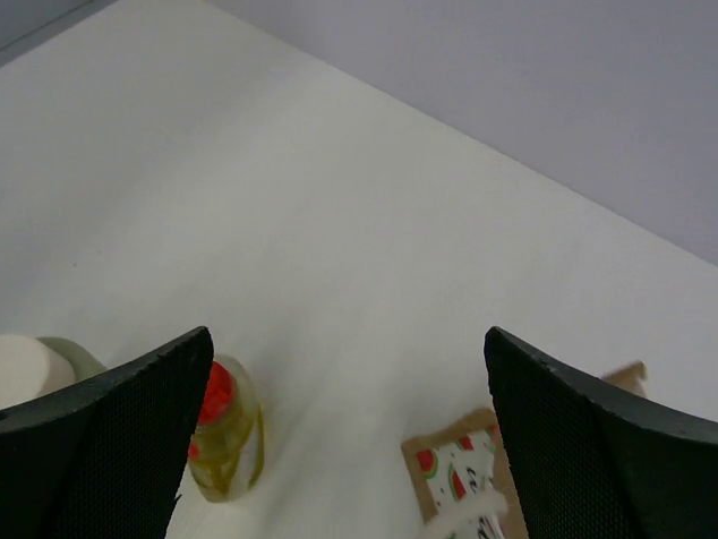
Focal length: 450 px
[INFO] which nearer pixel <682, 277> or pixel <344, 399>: Pixel <344, 399>.
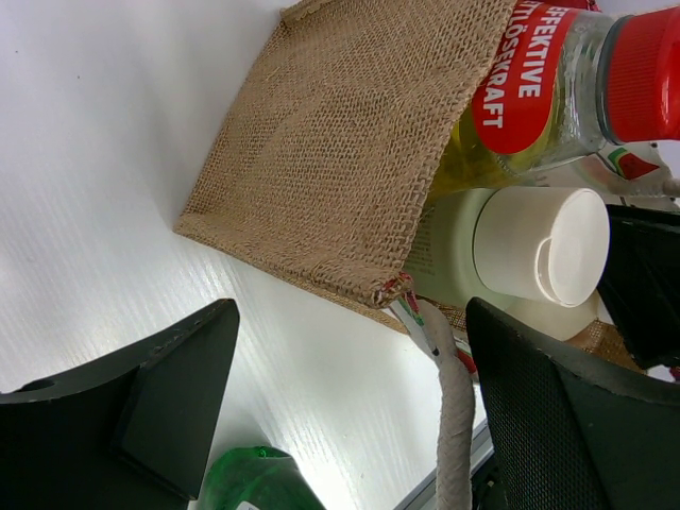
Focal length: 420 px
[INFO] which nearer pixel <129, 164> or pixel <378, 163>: Pixel <378, 163>.
